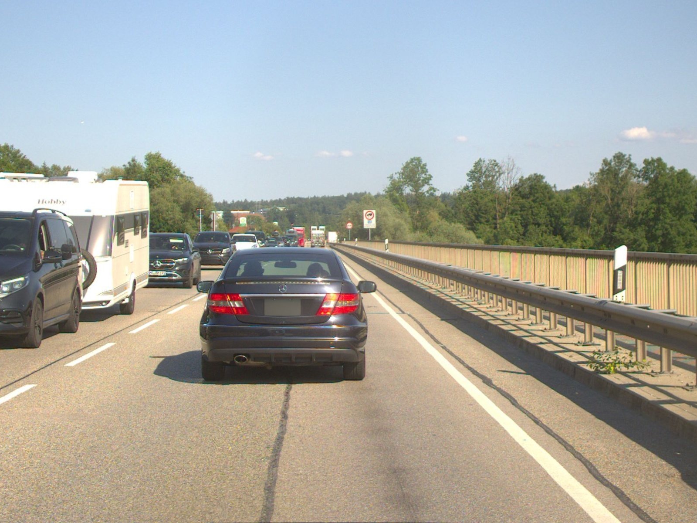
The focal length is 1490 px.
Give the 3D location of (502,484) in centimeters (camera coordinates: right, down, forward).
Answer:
(89, 128, 864)

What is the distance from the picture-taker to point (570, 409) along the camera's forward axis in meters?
12.4

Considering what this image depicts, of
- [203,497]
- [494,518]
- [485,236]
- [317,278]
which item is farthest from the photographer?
[485,236]

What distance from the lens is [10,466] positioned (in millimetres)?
9489

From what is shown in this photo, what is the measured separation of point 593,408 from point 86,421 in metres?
4.17

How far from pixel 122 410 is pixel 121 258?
44.7 feet

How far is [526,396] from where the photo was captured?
43.5 feet

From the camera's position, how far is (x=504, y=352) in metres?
18.2

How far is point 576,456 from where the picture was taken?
9.79 m

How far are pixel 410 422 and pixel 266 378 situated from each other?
3.84 m

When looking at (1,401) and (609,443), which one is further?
(1,401)

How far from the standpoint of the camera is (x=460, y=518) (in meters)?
7.67

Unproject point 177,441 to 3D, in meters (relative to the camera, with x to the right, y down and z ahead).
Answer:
(-1.21, 1.27, 10.59)

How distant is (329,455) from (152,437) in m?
1.60

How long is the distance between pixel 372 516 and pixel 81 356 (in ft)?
33.9

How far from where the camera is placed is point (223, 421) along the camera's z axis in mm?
11712

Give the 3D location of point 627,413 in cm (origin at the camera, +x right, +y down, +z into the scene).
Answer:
(224, 122, 1204)

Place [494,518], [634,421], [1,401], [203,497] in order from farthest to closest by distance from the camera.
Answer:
[1,401] → [634,421] → [203,497] → [494,518]

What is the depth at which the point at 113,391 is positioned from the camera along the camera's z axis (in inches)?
548

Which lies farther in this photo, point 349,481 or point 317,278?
point 317,278

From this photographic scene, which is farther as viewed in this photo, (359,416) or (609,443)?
(359,416)

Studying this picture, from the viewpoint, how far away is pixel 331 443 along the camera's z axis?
34.9ft

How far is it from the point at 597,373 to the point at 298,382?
2969mm
